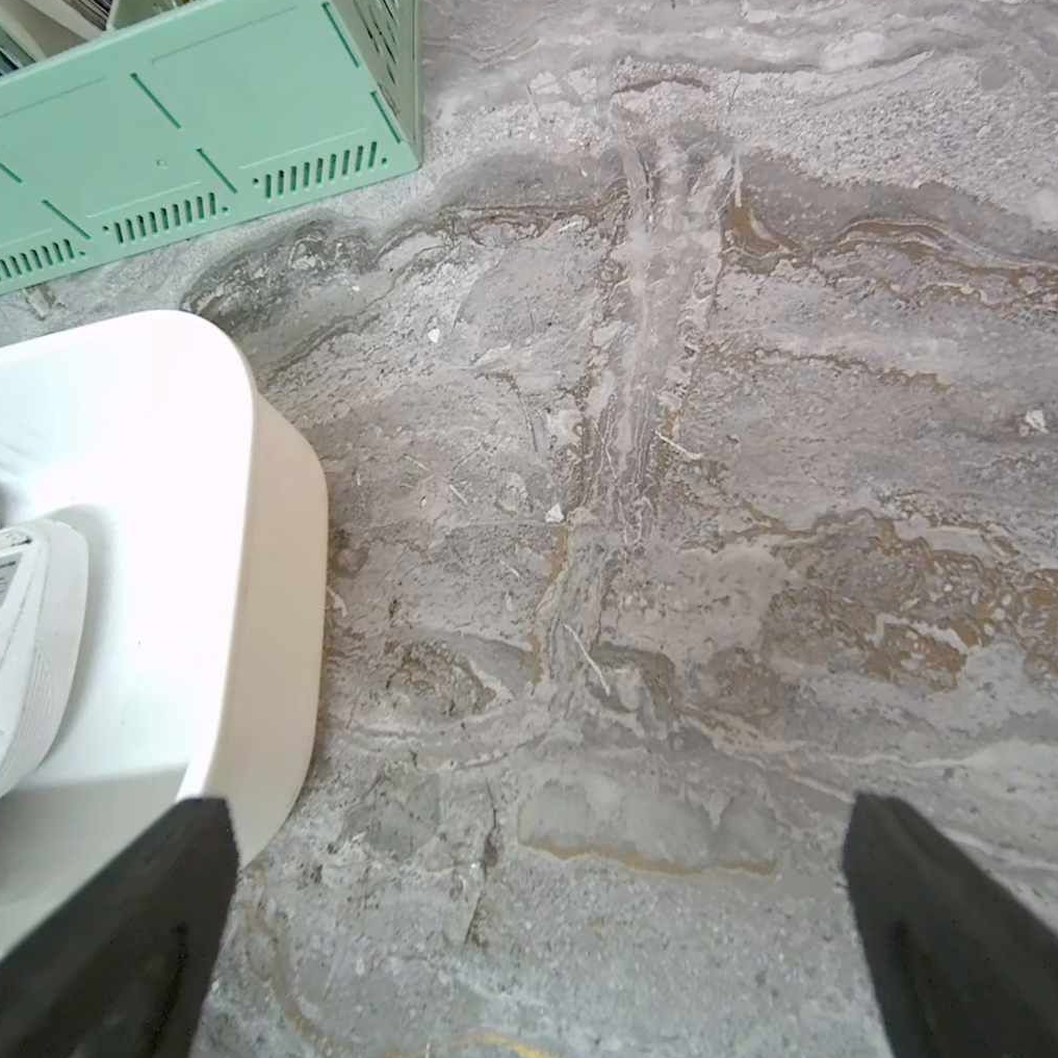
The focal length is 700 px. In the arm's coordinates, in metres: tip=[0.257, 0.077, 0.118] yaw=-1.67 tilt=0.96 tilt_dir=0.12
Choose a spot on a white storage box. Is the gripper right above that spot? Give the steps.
White storage box: pixel (117, 429)
Going straight down, the gripper lands at: (667, 821)
Gap right in the image ~ -0.203 m
Gap up in the image ~ 0.127 m
Image right, in the arm's axes = (cos(yaw), sin(yaw)) = (cos(-1.67), sin(-1.67)) = (-0.099, -0.995)
Image up, in the arm's axes = (-sin(yaw), cos(yaw)) = (0.995, -0.099)
Move = gap right * image right + gap up * image up = -0.203 * (-0.099, -0.995) + 0.127 * (0.995, -0.099) = (0.146, 0.189) m
New position = tip + move = (0.257, 0.077) + (0.146, 0.189) = (0.403, 0.266) m
Distance to move = sqrt(0.146**2 + 0.189**2) = 0.239 m
Lined up (within 0.02 m)? 0.239 >= 0.02, so no
